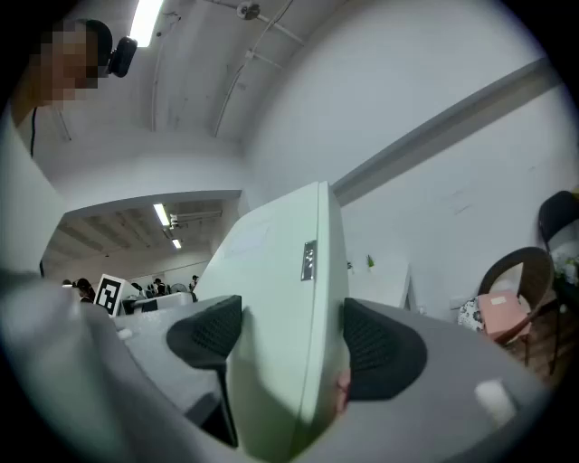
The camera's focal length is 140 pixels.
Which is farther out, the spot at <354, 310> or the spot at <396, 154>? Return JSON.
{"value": "spot at <396, 154>"}
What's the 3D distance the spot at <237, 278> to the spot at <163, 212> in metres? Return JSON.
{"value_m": 3.910}
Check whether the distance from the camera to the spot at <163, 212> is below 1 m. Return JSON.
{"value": false}
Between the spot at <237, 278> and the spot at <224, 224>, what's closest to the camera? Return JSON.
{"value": "spot at <237, 278>"}
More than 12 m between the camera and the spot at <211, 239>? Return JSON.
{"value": false}
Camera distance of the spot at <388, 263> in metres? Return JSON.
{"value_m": 0.909}
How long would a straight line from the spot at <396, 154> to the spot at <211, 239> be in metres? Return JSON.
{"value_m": 6.762}
